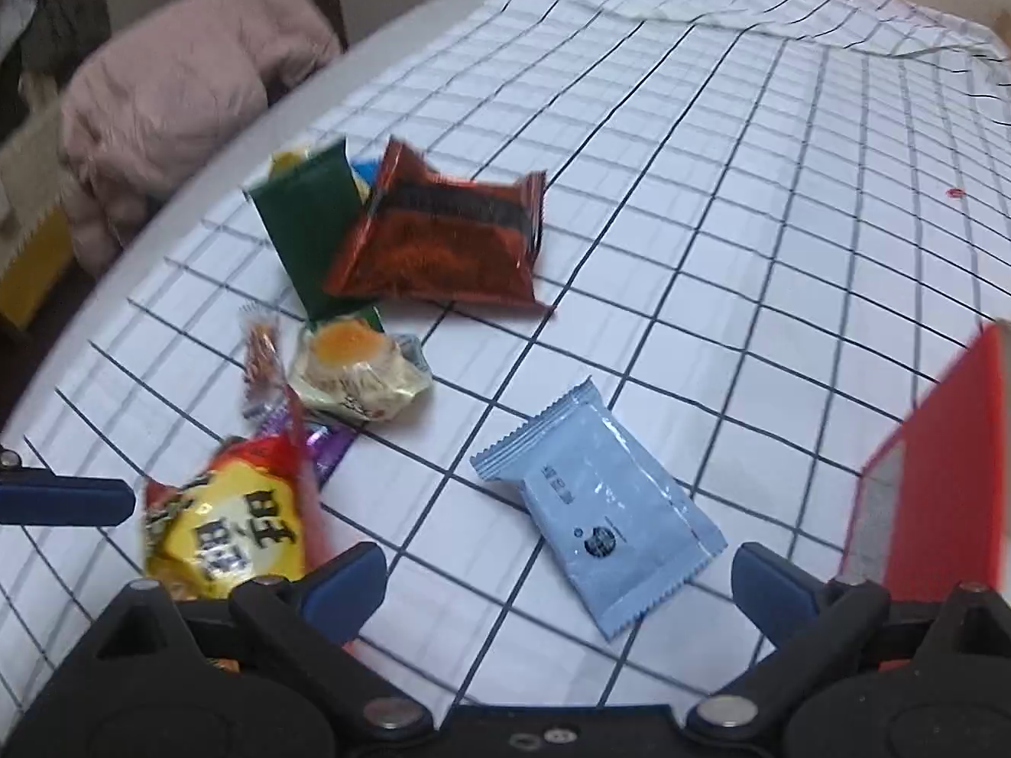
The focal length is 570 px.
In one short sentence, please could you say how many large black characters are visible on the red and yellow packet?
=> There are two large black characters on it.
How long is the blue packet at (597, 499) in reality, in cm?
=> About 8.7 cm
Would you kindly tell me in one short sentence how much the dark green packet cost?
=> I'm sorry, but I can't tell its price from the photo.
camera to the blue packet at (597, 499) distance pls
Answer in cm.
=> About 21.0 cm
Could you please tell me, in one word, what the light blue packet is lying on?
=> Cloth
